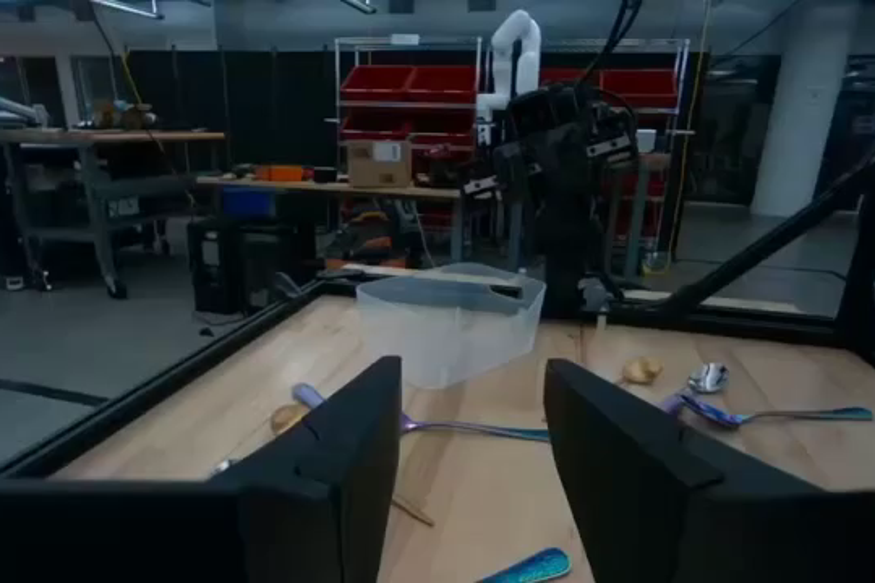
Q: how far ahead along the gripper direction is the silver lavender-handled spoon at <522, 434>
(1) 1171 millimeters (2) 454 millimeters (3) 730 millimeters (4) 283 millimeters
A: 4
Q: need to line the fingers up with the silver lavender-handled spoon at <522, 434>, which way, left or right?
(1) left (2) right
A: 2
